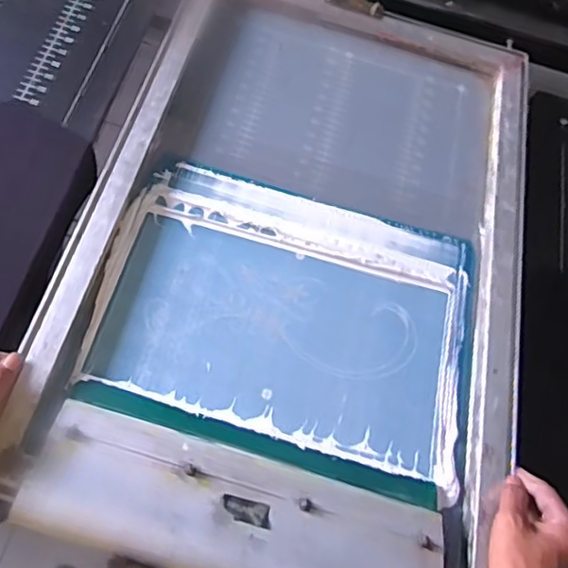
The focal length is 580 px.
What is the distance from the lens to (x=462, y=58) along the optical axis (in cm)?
74.9

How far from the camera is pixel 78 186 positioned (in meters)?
0.618

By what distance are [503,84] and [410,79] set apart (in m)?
0.119

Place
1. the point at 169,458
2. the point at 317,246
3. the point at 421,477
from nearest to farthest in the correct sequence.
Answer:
the point at 169,458
the point at 421,477
the point at 317,246

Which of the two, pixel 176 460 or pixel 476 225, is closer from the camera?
pixel 176 460

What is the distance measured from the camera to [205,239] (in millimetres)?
628

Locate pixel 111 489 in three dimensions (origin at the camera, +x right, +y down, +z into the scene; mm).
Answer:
(-138, 157, 497)

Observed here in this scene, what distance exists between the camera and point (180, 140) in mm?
664

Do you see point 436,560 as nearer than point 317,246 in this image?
Yes

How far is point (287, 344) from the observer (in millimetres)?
606

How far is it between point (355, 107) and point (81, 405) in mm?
461

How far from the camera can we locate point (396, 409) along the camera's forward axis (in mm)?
612

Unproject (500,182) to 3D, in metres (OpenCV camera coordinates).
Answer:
(0.254, -0.123, 0.682)

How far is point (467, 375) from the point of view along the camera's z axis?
2.068ft

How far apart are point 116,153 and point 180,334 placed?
20.6 centimetres

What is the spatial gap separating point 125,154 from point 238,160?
138 millimetres

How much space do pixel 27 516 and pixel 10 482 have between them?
0.047 metres

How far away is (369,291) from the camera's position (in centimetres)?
63.9

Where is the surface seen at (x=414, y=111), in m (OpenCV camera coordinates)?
(0.169, -0.225, 0.727)

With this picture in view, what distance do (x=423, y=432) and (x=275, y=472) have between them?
0.155m

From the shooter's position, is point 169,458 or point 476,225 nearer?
point 169,458

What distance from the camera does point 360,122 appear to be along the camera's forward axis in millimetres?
707

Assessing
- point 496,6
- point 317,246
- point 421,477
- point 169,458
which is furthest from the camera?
point 496,6
